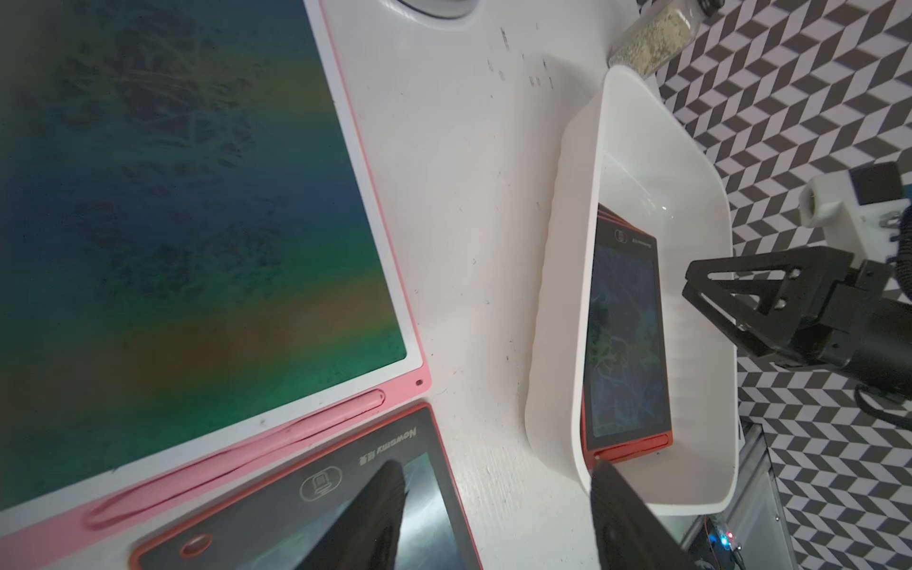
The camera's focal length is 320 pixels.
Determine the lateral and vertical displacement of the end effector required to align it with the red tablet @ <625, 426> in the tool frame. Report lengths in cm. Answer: right 13.6cm / down 14.0cm
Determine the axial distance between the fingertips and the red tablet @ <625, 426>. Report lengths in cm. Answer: ~15.2cm
